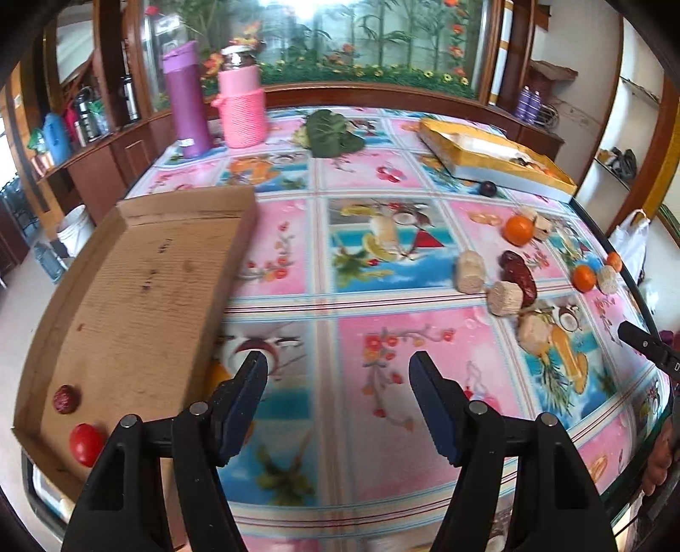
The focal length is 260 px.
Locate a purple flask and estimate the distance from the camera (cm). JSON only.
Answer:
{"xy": [187, 98], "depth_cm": 29.2}

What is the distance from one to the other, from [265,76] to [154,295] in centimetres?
127.2

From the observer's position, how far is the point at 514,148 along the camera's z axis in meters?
0.435

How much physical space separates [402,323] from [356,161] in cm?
26.3

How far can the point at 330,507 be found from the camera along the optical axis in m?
0.107

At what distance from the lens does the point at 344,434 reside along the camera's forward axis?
0.136 metres

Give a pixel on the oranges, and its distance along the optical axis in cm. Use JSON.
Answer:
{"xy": [519, 230], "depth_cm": 23.0}

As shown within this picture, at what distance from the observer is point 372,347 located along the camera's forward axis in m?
0.173

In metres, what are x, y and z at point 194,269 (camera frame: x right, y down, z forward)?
(-0.128, -0.015, 0.207)

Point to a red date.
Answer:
(66, 399)

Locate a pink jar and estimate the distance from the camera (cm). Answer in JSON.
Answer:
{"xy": [242, 102], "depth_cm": 31.5}

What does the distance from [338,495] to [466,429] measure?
9.5cm

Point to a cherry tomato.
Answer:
(86, 444)

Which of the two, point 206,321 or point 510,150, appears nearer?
point 206,321

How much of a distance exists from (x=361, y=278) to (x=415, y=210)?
4.62 inches

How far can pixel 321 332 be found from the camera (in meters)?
0.179

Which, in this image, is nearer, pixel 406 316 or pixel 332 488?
pixel 332 488

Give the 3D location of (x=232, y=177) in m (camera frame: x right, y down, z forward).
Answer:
(-0.146, -0.148, 0.315)

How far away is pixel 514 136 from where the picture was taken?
3.390ft

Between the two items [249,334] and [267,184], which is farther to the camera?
[267,184]

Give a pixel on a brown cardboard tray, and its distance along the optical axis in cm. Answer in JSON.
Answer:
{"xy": [140, 297], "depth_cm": 18.5}

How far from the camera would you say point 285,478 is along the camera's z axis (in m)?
0.117

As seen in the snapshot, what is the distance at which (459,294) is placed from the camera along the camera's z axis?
20.3cm
